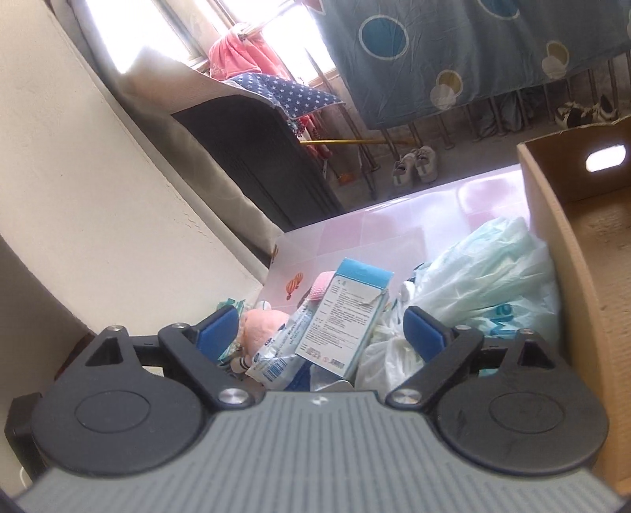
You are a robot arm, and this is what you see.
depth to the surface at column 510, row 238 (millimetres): 245
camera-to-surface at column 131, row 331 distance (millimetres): 384
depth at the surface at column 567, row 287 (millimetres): 169
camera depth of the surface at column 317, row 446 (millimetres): 41
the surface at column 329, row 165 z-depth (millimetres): 1636
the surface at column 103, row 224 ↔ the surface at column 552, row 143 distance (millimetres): 656
